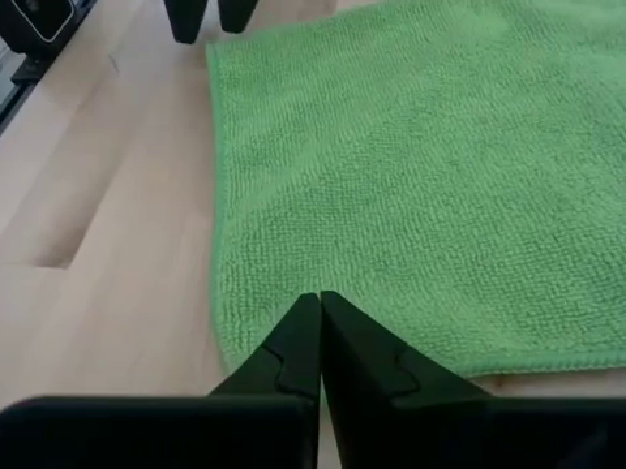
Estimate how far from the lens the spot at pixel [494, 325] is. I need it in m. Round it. roughly 0.13 m
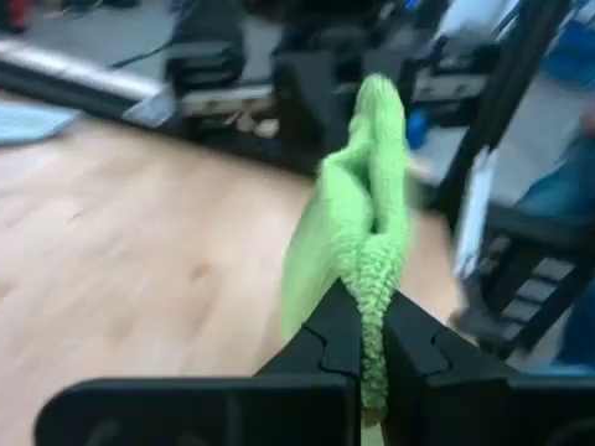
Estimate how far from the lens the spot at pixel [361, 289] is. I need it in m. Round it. roughly 0.09 m
